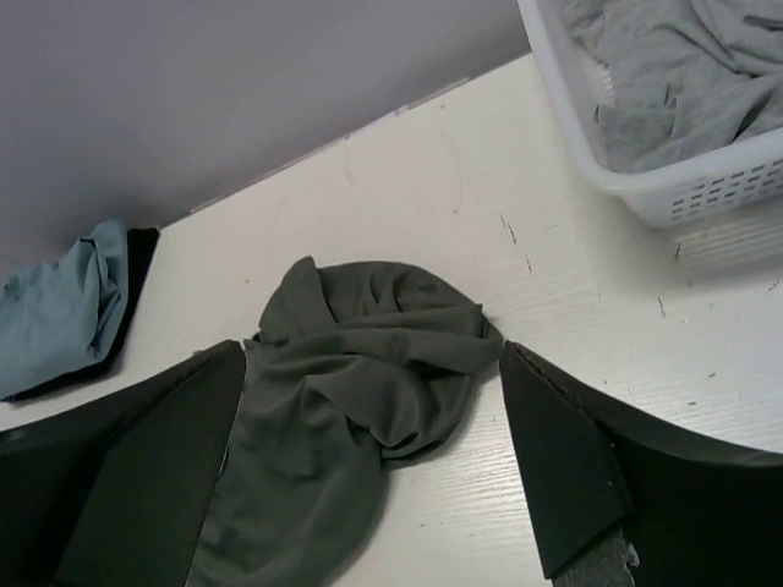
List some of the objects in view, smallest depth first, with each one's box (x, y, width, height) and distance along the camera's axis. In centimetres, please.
- white plastic basket: [518, 0, 265, 227], 27.7 cm
- dark green cloth: [188, 258, 314, 329], 36.8 cm
- gray cloth: [564, 0, 219, 172], 37.8 cm
- gray cloth: [0, 221, 128, 178], 64.1 cm

